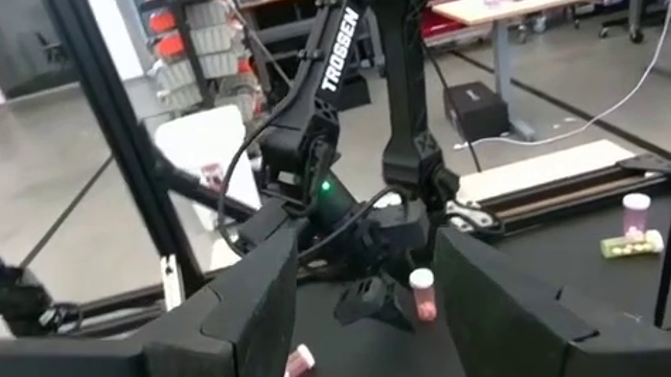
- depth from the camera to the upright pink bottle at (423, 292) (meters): 0.56
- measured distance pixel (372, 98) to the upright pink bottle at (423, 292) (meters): 3.50
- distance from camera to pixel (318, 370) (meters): 0.53
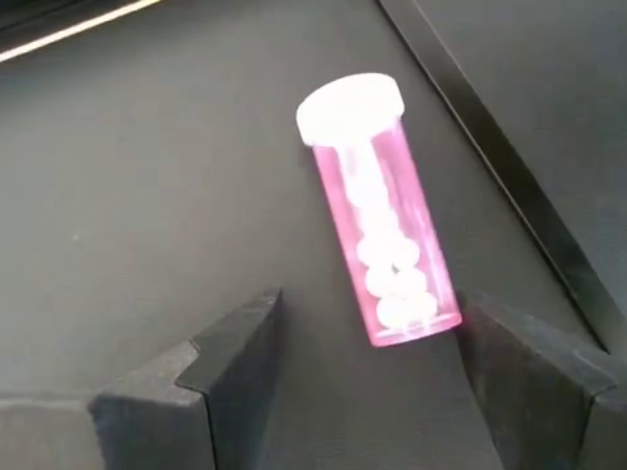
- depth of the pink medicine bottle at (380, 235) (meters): 0.10
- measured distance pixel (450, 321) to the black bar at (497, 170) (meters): 0.05
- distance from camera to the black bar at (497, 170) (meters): 0.12
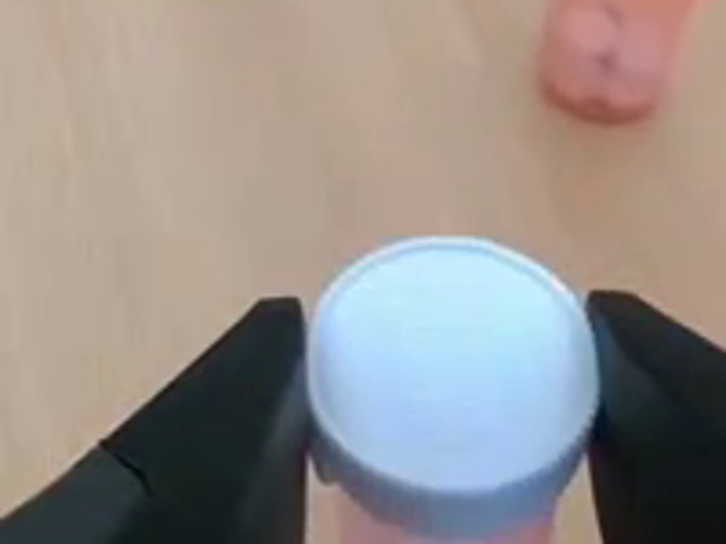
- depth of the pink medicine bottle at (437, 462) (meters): 0.10
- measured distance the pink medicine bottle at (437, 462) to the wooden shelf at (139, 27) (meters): 0.14
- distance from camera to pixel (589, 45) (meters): 0.20
